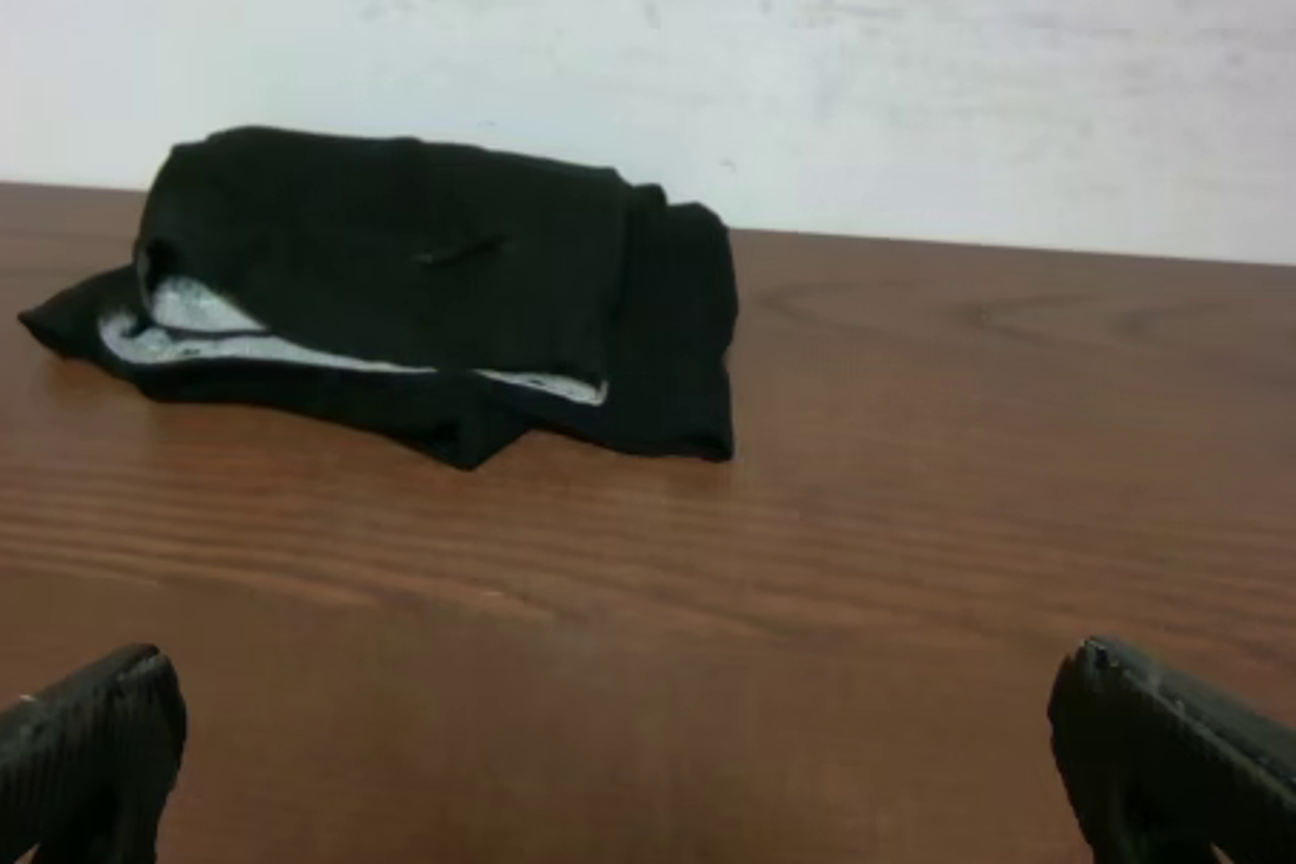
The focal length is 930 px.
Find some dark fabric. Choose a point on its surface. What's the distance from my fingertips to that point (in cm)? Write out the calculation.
Where the fingertips would meet: at (615, 691), depth ≈ 9.5 cm
Dark fabric: at (421, 256), depth ≈ 47.9 cm
Forward = object depth − fingertip depth = 47.9 − 9.5 = 38.4 cm
Right of the fingertips ≈ -10.3 cm
Down from the fingertips ≈ -8.9 cm
Straight-line distance = √(forward² + right² + down²) = √(38.4² + (-10.3)² + (-8.9)²) = 40.7 cm
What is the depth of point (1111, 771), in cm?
8.6
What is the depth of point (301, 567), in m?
0.335
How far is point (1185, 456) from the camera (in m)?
0.419
